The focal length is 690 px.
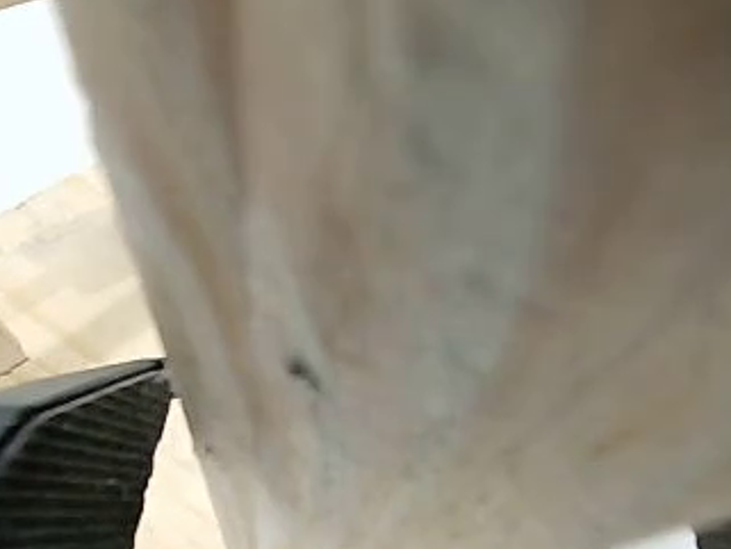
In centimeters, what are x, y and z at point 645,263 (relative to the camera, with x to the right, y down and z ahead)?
(2.1, -0.1, 5.0)

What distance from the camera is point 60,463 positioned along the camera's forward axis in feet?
0.234

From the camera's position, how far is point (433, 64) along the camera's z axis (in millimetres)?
45

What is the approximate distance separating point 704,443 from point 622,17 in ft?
0.109

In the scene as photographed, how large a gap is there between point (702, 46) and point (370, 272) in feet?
0.088

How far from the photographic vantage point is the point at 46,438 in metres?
0.069

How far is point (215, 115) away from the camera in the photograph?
5.6 centimetres

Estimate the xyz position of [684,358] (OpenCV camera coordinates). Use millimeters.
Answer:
(25, 7, 53)

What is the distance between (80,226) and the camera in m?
0.277

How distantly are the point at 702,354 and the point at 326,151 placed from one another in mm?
33

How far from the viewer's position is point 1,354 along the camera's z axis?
0.695 ft

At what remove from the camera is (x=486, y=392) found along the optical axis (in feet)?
0.189

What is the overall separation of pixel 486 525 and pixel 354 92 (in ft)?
0.166

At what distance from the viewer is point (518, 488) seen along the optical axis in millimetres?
66

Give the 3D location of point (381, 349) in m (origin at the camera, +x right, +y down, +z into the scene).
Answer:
(0.001, 0.007, 0.060)

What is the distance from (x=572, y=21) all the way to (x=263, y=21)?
0.073 feet

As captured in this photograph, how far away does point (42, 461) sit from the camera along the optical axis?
0.225ft
